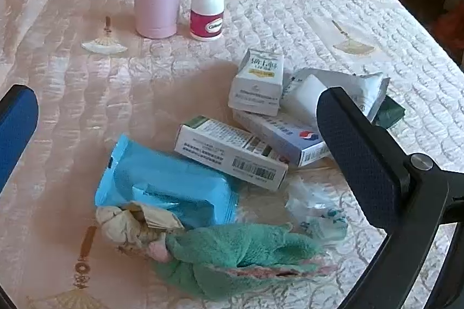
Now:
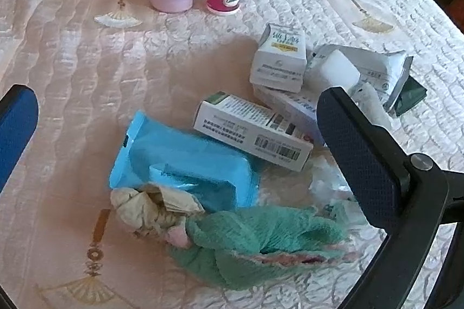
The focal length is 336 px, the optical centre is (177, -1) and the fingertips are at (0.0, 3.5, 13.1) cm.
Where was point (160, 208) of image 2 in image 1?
[142, 224]
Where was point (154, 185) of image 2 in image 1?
[136, 204]
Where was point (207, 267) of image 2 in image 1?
[187, 280]
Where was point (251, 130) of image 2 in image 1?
[228, 152]
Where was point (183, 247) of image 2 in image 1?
[163, 261]
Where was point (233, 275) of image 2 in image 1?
[211, 286]
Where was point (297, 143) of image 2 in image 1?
[273, 164]
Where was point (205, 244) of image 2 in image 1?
[183, 258]
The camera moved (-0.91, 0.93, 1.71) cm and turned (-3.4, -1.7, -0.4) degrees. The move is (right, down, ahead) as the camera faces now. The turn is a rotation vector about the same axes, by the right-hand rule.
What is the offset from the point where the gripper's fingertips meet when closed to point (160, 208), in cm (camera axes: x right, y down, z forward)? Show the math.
In image 1: (142, 224)
Lens distortion: too large to triangulate
Depth ≈ 20.1 cm
Right of the camera ≈ -1.2 cm
Down from the camera ≈ 14.5 cm
From the fingertips = (right, down, depth) - fingertips = (-1.2, 14.5, 20.1) - (0.0, 3.5, 13.1) = (-1.2, 11.0, 7.0) cm
Between the fingers? no
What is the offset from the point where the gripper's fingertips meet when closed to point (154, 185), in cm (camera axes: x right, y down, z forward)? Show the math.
In image 1: (136, 204)
Lens distortion: too large to triangulate
Depth ≈ 21.3 cm
Right of the camera ≈ -1.7 cm
Down from the camera ≈ 13.3 cm
From the fingertips = (right, down, depth) - fingertips = (-1.7, 13.3, 21.3) - (0.0, 3.5, 13.1) = (-1.7, 9.8, 8.2) cm
Between the fingers? no
